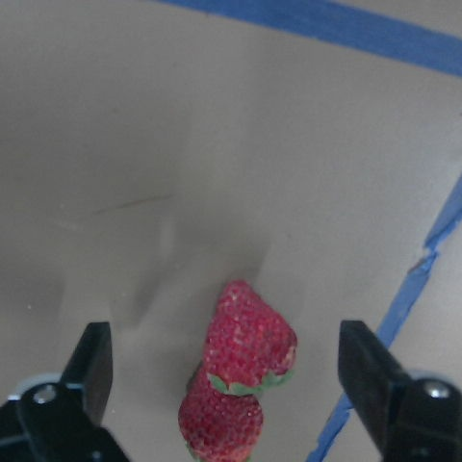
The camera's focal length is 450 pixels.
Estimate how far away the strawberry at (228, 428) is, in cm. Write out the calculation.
True span: about 3.0 cm
Edges: (181, 404), (255, 442)
Span in the image = sqrt((255 - 181)^2 + (442 - 404)^2) = 83 px
Depth = focal length * true span / span in the image = 450 * 3.0 / 83 = 16.3 cm
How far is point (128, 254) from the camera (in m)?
0.149
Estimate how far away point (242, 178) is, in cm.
14.1
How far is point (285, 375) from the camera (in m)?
0.147
